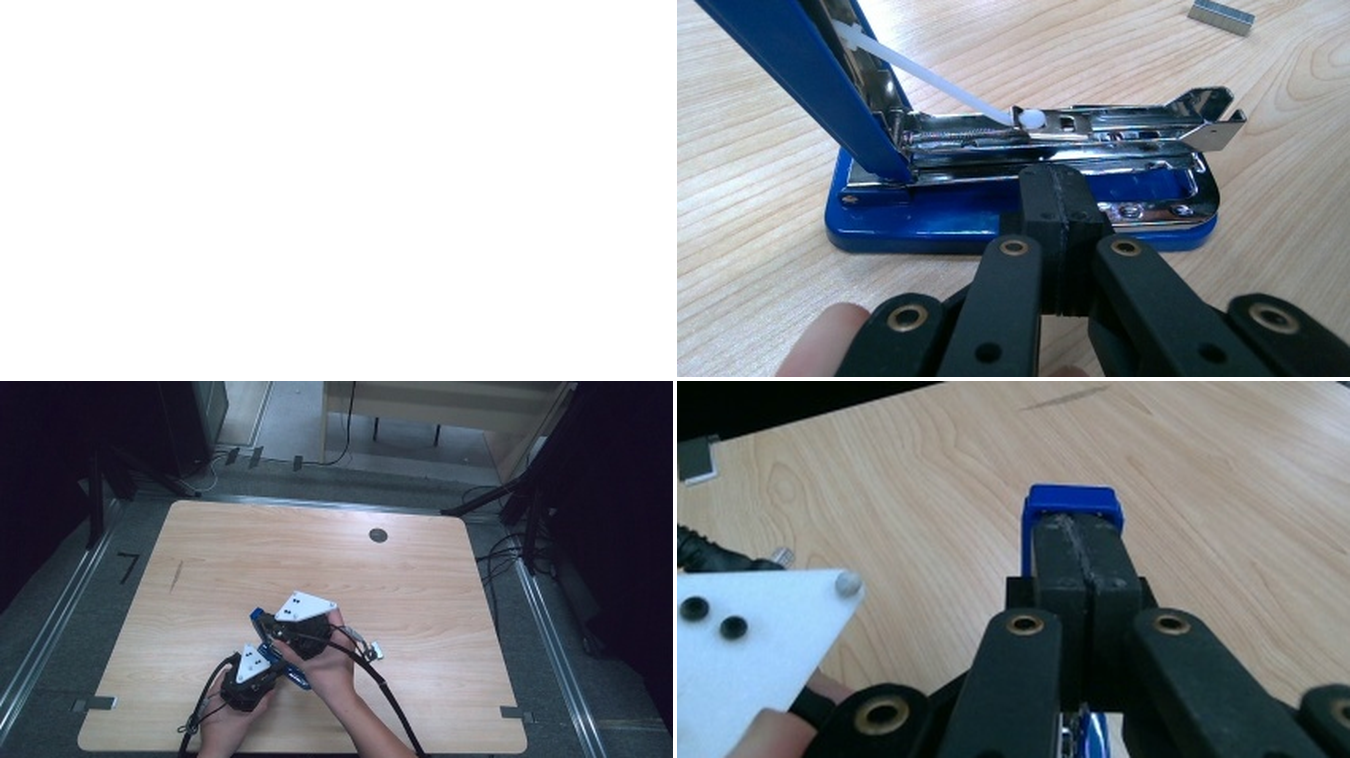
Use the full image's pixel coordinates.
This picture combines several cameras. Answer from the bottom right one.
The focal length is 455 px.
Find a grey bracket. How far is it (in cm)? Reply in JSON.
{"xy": [696, 459], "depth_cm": 31.8}
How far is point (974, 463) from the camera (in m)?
0.327
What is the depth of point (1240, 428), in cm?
36.6
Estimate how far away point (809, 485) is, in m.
0.307
